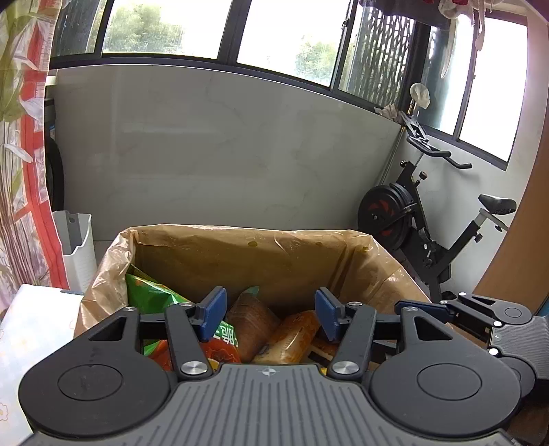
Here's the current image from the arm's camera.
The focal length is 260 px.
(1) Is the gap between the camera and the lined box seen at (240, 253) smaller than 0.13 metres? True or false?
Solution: false
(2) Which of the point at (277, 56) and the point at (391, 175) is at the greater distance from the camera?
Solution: the point at (391, 175)
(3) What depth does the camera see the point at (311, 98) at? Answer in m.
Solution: 1.337 metres
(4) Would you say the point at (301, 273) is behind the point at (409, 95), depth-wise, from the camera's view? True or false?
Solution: false
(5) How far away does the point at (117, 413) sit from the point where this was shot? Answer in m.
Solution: 0.039 metres
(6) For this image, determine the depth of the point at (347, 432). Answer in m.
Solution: 0.039 metres
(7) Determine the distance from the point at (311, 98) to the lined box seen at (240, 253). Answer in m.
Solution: 1.352 metres
